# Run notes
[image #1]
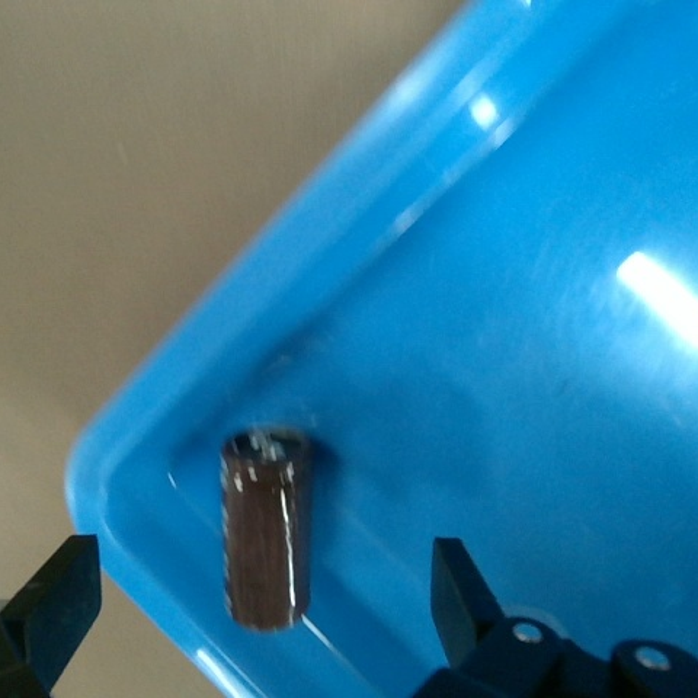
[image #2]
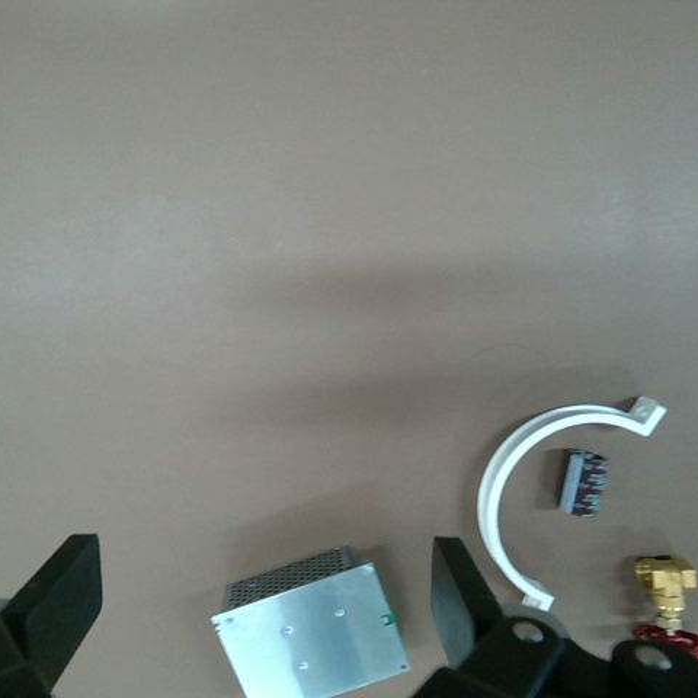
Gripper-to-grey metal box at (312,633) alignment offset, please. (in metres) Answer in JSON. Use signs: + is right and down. {"right_m": 0.018, "down_m": 0.174}
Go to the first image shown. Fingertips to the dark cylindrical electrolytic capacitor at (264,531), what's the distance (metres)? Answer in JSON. {"value_m": 0.011}
